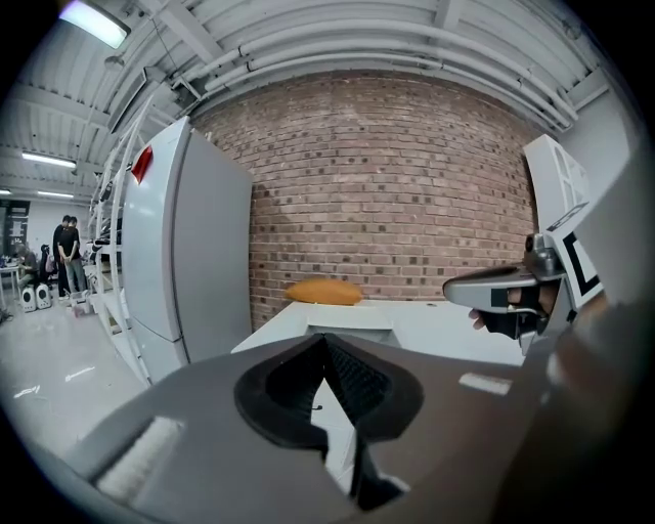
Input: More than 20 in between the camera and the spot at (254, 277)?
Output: yep
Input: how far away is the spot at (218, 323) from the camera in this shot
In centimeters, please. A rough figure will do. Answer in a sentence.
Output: Along the camera's viewing axis, the spot at (218, 323) is 65 cm out.
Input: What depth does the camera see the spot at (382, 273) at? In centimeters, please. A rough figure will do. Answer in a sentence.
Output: The depth of the spot at (382, 273) is 85 cm.
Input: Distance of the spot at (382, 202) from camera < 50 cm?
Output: nope
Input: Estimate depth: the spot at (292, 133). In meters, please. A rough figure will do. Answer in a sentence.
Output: Relative to the camera, the spot at (292, 133) sits at a depth of 0.90 m.
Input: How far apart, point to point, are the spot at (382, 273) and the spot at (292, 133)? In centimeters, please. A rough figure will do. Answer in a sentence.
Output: The direct distance between the spot at (382, 273) and the spot at (292, 133) works out to 112 cm.
